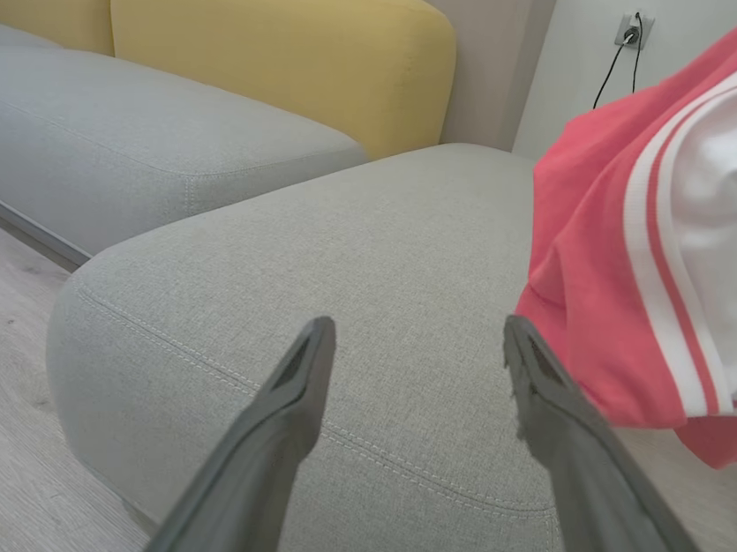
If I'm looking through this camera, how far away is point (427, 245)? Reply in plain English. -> Point (427, 245) is at a depth of 22.0 in.
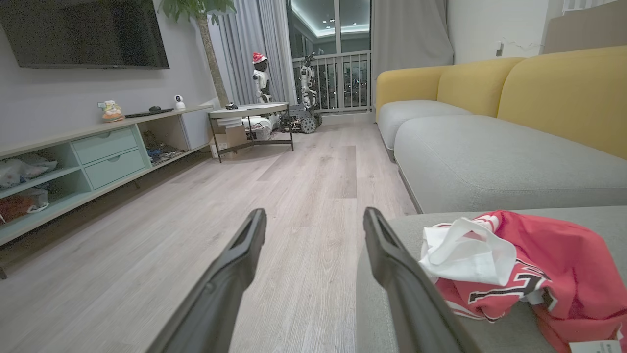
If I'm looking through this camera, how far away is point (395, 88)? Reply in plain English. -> Point (395, 88) is at a depth of 105.0 in.
